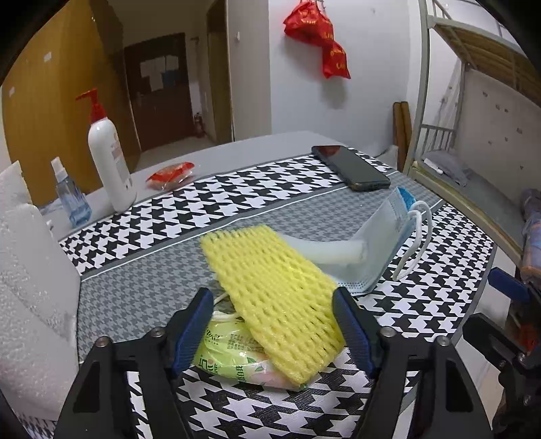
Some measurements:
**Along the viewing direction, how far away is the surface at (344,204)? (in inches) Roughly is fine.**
10 inches.

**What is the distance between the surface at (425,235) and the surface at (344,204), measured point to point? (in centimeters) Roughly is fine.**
11 centimeters.

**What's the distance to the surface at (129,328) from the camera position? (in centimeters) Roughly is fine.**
13 centimeters.

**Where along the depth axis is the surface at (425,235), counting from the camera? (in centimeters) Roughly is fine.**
21 centimeters.

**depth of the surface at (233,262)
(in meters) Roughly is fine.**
0.14 meters.

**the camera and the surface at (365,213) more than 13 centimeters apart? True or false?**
True.

